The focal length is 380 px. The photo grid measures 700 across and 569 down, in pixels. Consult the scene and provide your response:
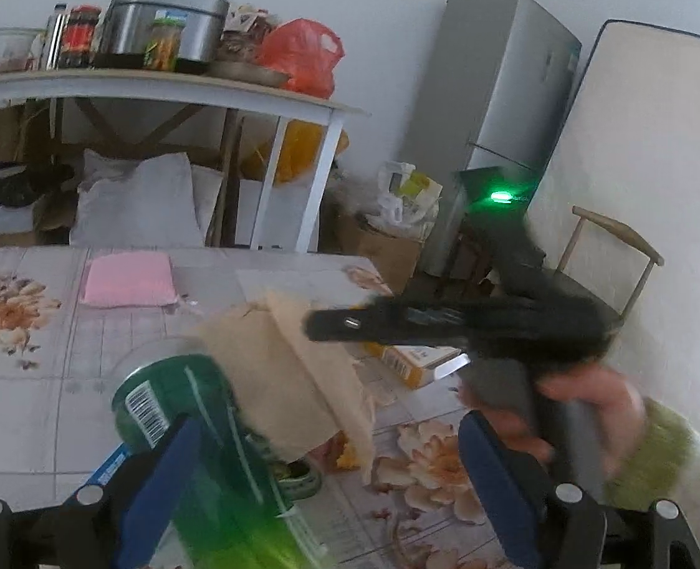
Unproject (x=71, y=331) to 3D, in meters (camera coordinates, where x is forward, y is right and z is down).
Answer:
(0.295, -0.267, 0.040)

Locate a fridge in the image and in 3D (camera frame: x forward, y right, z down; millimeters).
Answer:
[489,83], at (1575, 674, -974)

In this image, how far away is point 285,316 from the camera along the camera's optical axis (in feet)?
0.850

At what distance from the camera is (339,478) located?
25.3 centimetres

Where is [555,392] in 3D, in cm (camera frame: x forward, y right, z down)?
(16.0, 9.9, 5.0)

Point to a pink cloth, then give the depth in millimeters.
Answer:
[130, 286], 348 millimeters

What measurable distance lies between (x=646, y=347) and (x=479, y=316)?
4.960ft

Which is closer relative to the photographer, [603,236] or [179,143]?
[603,236]

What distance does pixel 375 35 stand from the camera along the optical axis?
71.39 inches

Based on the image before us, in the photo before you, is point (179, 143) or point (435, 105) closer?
point (179, 143)

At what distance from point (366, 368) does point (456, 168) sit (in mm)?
1654

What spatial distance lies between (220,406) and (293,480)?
7.9cm

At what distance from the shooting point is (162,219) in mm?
1173

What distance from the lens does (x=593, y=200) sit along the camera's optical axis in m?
1.482

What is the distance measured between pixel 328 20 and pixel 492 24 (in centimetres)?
83.9

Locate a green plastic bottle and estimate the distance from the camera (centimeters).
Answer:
(215, 470), 14.2 centimeters

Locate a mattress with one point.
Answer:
(690, 244)

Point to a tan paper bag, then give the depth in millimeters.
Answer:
(292, 377), 228 millimeters

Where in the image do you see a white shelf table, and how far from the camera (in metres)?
(110, 89), 0.552 metres

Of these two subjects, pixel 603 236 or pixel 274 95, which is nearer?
pixel 274 95

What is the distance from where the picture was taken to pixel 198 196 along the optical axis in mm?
1266

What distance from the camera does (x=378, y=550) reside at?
0.673 feet

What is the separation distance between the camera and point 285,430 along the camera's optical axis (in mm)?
187
